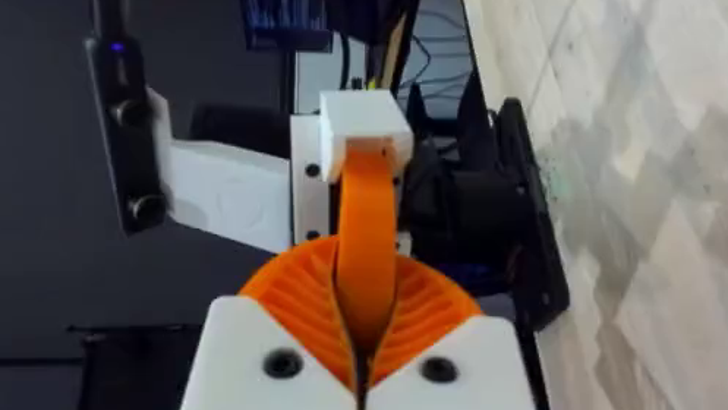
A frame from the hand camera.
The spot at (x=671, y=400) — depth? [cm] 28.0 cm
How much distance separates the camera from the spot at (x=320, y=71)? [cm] 295.3 cm
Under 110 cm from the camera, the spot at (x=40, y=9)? no
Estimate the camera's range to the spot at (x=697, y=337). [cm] 26.4 cm
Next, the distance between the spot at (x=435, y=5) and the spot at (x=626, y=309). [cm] 254.4 cm
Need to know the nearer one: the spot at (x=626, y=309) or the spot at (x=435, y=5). the spot at (x=626, y=309)
